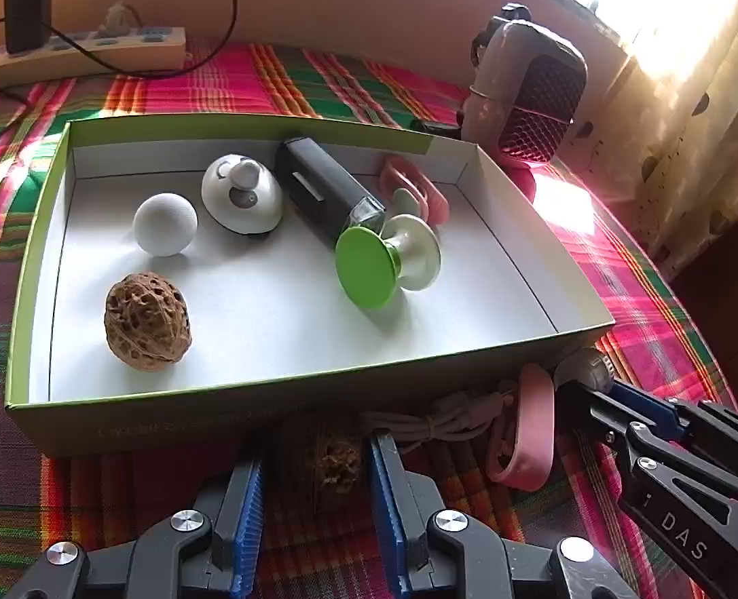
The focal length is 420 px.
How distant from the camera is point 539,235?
0.731 feet

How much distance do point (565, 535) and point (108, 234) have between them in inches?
9.00

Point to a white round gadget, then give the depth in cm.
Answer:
(240, 193), 16.8 cm

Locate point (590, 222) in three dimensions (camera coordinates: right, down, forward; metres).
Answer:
(0.214, -0.076, 0.359)

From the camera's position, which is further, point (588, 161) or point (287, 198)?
point (588, 161)

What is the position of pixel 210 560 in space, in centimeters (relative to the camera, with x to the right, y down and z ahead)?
(-2.9, 5.0, 6.5)

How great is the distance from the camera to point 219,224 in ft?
0.58

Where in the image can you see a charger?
(28, 16)

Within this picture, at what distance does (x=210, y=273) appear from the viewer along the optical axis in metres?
0.16

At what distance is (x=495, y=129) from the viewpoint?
0.30m

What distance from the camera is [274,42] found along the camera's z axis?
416 millimetres

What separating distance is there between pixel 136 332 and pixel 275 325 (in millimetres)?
57

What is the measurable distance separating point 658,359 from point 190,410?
0.30 m

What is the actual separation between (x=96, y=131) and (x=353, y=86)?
28.2 centimetres

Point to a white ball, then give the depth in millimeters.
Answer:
(165, 225), 143 millimeters

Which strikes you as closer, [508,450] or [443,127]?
[508,450]

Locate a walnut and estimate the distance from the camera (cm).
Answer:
(145, 322), 10.6 cm

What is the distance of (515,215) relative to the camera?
0.24 m

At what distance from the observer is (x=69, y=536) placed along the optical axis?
8.0cm

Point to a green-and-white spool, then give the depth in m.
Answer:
(385, 264), 0.154 m

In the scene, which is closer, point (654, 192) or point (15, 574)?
point (15, 574)

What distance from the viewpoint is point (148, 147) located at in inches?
6.84

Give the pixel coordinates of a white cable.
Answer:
[443, 417]
